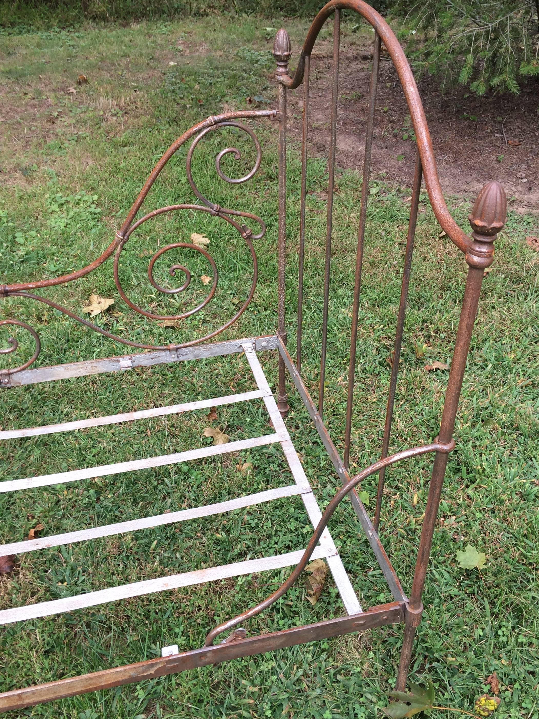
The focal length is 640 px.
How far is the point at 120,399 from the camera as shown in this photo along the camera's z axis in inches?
98.1

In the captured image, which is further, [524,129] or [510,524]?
[524,129]

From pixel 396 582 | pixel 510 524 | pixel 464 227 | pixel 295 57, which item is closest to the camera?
pixel 396 582

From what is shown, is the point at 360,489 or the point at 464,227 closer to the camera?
the point at 360,489

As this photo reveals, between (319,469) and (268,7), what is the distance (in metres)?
6.65

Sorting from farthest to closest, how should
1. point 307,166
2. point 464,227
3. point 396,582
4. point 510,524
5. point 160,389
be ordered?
point 307,166
point 464,227
point 160,389
point 510,524
point 396,582

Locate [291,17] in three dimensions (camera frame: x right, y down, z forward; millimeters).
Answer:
(240, -3818, 7083)

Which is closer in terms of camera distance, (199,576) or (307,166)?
(199,576)

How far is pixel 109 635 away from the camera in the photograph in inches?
68.2

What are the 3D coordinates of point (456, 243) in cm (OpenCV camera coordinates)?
(30, -18, 100)

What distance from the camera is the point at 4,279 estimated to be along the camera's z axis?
3.10m

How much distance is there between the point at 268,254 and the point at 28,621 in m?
2.00

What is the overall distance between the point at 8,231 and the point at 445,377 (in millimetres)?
2424

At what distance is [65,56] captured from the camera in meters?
5.84

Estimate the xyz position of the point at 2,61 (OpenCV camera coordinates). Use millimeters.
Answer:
(-2424, -2706, 5763)

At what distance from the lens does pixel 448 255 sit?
123 inches

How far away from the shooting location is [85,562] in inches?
75.7

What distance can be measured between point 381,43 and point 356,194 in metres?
2.29

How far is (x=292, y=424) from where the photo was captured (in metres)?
2.39

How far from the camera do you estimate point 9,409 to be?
2428 millimetres

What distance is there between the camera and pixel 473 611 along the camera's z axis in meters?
1.76

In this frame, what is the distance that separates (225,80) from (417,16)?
6.70 ft

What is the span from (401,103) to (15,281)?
3.04 meters
